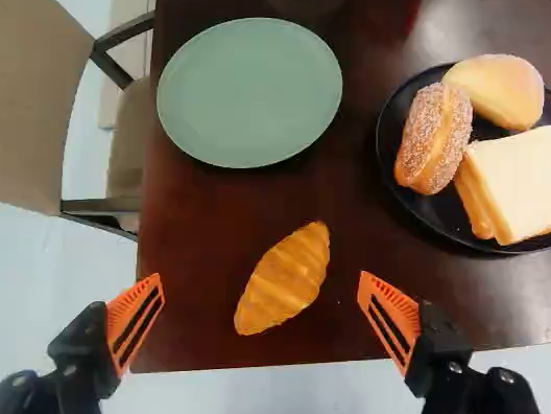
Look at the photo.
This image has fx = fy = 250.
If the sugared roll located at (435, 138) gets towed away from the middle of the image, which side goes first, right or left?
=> right
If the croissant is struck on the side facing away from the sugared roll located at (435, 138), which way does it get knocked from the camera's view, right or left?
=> right
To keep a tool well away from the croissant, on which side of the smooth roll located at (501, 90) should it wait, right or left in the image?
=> right
